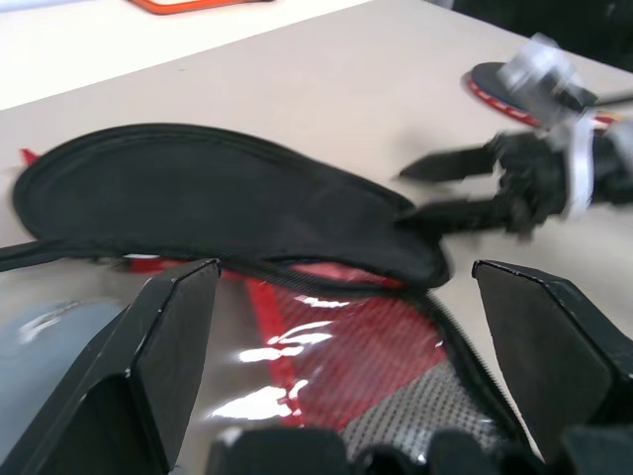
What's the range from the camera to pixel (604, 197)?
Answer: Looks like 24 cm.
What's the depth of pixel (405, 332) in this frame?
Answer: Roughly 22 cm.
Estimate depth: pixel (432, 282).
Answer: Depth: 24 cm.
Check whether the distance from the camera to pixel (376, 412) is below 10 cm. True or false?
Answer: false
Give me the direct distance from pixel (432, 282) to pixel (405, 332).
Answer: Around 4 cm, point to point.
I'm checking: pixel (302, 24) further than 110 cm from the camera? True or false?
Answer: false
